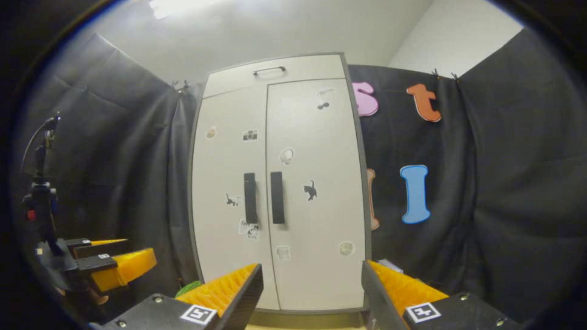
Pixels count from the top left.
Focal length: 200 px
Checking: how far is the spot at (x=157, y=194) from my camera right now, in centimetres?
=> About 77.2 centimetres from the camera.
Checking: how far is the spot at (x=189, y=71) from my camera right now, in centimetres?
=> About 172.3 centimetres from the camera.
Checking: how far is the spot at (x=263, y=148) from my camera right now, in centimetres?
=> About 54.7 centimetres from the camera.
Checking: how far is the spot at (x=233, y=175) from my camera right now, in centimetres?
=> About 54.2 centimetres from the camera.
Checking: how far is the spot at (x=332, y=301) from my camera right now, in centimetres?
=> About 40.9 centimetres from the camera.
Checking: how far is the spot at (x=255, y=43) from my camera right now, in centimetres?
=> About 158.5 centimetres from the camera.
